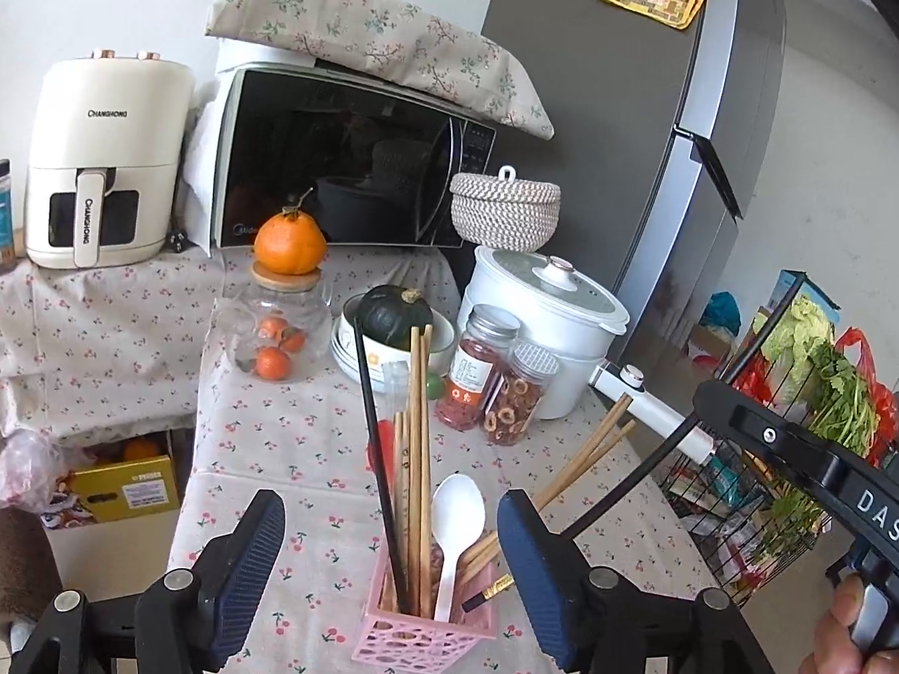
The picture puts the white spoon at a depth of 25.3 centimeters.
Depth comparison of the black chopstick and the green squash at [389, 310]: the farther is the green squash.
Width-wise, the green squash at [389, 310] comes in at 8.9 centimeters.
